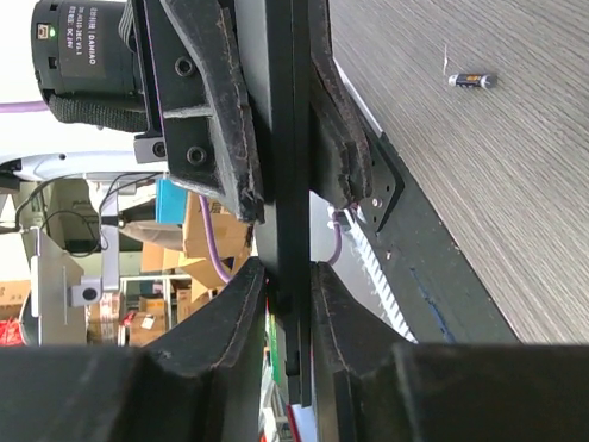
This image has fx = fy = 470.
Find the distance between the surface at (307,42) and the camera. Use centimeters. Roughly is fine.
Maybe 9 centimeters.
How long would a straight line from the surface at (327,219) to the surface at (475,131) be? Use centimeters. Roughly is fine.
About 29 centimeters, straight-line.
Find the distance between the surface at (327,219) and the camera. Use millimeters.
I'd estimate 604 millimeters.
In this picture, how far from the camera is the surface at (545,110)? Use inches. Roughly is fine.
Roughly 11 inches from the viewpoint.
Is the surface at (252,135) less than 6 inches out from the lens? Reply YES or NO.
YES.
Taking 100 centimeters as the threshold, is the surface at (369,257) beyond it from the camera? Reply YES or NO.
NO.
